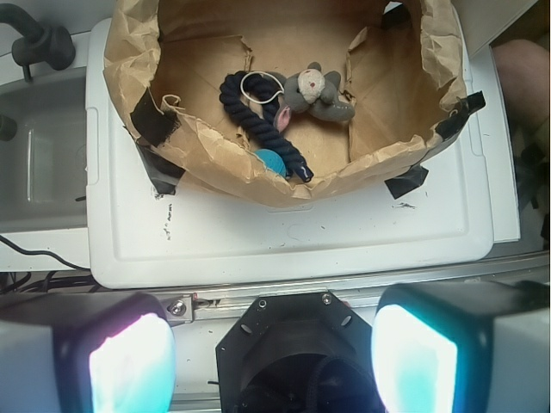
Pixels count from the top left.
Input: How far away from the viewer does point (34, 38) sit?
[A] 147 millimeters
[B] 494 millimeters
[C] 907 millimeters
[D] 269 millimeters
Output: [D]
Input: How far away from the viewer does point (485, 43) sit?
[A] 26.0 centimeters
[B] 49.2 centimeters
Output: [A]
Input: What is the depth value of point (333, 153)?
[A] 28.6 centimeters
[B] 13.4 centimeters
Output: [A]
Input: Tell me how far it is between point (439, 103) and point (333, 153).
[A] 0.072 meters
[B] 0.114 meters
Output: [B]
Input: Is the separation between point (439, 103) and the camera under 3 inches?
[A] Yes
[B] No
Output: [B]
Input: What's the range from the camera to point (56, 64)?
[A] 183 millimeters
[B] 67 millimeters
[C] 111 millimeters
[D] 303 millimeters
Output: [D]
